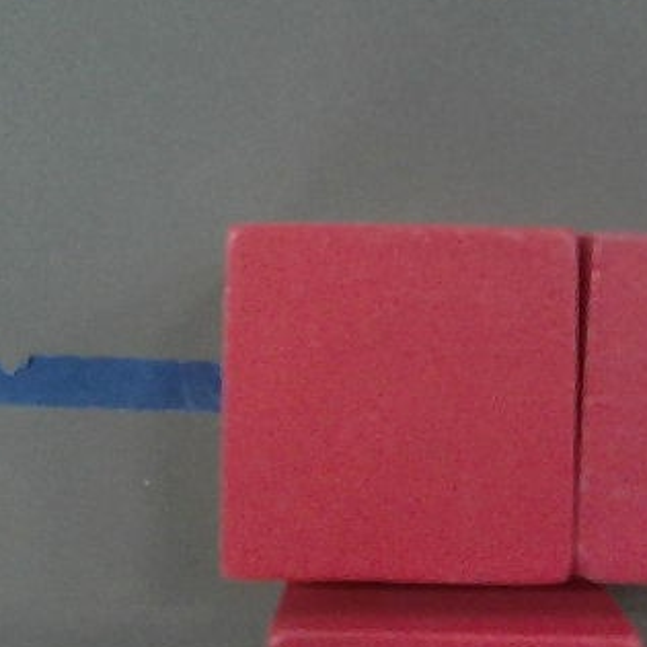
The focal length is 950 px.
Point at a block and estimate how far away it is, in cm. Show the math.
Pixel: (401, 395)
Edges: (396, 582), (402, 227)
Apparent size = sqrt((402 - 396)^2 + (582 - 227)^2) = 355 px
True size ≈ 5.2 cm
Depth = focal length * true size / apparent size = 950 * 5.2 / 355 = 13.9 cm
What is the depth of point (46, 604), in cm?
18.4
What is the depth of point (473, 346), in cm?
13.9
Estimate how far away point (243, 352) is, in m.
0.139
